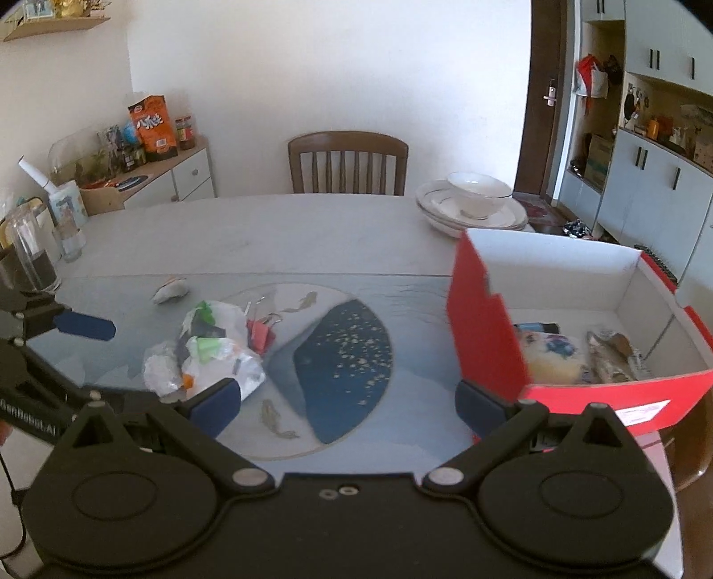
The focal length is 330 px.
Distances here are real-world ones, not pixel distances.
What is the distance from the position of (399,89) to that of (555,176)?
2.30 meters

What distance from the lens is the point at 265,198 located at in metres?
0.68

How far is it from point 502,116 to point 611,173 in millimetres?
1520

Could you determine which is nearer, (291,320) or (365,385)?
(365,385)

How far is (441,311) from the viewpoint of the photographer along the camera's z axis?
39.4 cm

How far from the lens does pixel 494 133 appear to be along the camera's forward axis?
1.11 metres

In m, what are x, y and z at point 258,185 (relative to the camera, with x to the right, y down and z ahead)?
(-0.389, -0.510, 1.317)

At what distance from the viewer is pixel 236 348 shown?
28.5cm

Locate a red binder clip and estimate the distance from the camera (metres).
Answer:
(261, 332), 0.340 metres

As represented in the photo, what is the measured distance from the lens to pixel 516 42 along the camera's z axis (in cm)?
84.3

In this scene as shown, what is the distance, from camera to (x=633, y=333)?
1.083ft

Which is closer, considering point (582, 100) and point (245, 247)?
point (245, 247)

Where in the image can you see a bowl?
(477, 201)

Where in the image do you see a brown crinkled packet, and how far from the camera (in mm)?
[615,356], 276 mm

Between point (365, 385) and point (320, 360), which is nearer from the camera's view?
point (365, 385)

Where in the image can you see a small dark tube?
(537, 328)

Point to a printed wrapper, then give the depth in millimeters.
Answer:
[553,356], 269 millimeters

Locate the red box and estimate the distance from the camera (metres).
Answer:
[486, 330], 0.258 metres

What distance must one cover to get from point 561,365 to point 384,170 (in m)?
1.08

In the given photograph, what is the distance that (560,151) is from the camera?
2.35 meters

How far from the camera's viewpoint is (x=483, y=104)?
1.04 metres

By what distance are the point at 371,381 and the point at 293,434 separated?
92mm

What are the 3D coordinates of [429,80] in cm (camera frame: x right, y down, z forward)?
(29.6, -83.3, 100.6)
